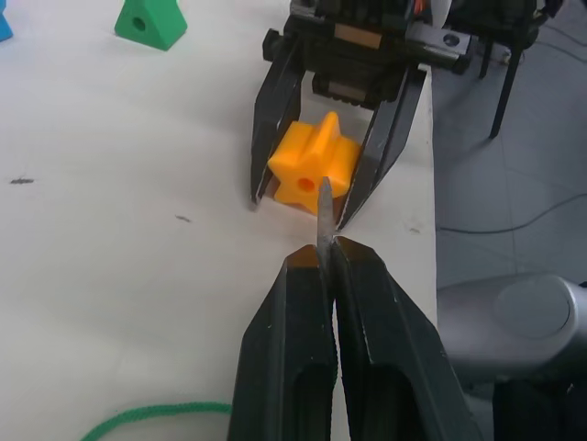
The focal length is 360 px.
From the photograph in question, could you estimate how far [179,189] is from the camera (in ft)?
0.493

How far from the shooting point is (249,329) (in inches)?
2.70

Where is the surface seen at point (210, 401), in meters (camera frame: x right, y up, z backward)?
(-0.025, -0.054, -0.105)

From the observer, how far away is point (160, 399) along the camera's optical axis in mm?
104

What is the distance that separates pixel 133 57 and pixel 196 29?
0.158 feet

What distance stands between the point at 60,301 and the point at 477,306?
0.301 meters

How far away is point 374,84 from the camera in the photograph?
16.8cm

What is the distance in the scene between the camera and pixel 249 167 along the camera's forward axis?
163 millimetres

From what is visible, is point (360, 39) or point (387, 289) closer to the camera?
point (387, 289)

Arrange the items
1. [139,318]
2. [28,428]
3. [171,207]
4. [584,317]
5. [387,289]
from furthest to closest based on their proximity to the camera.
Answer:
[584,317] → [171,207] → [139,318] → [28,428] → [387,289]

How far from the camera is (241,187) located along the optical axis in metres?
0.156

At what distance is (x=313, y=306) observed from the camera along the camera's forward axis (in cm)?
6.8

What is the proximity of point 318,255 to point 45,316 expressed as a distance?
0.090 m

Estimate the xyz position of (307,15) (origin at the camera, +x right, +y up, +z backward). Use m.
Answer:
(0.006, 0.082, -0.144)

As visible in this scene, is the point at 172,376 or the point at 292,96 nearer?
the point at 172,376

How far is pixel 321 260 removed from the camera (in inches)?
3.46

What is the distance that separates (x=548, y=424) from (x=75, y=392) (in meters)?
0.328

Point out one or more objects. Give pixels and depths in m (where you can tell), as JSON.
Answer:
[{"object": "orange-yellow star-shaped plastic block", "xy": [312, 171], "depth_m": 0.136}, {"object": "lace", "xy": [151, 414]}]
